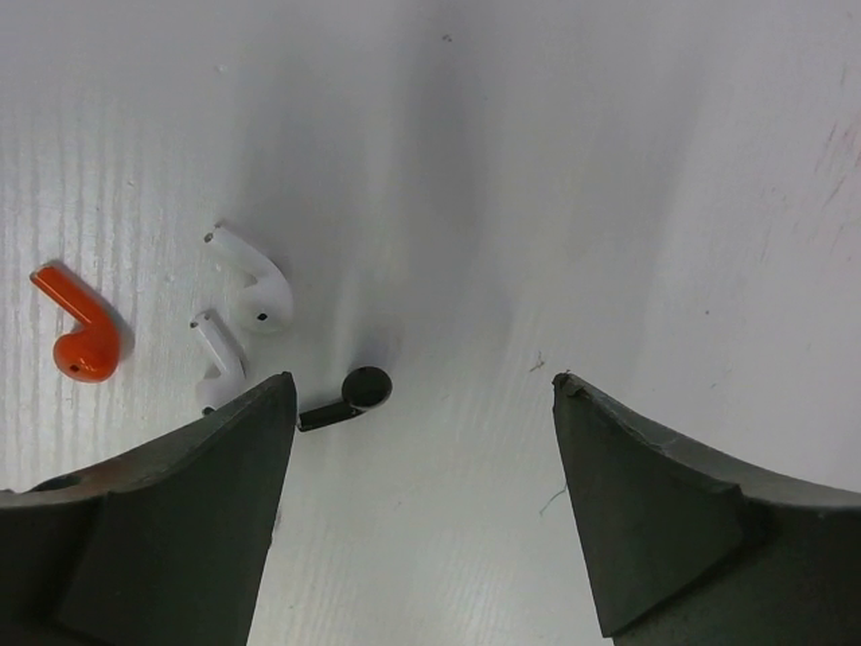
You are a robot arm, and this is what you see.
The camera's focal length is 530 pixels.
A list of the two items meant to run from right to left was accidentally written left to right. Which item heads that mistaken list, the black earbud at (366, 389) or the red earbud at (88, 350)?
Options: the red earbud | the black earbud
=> the red earbud
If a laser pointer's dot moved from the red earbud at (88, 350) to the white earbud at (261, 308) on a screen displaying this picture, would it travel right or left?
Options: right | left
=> right
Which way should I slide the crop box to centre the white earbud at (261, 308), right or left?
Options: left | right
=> left
